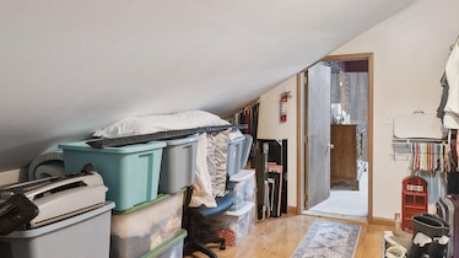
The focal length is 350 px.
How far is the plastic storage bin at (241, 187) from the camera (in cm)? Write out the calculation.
Edge pixels: (241, 170), (241, 208)
True size ≈ 37.3 cm
Size in the image = 208 − 170 = 38 px
Distance from the camera = focal length × true size ÷ size in the image = 350 × 37.3 ÷ 38 = 343.6 cm
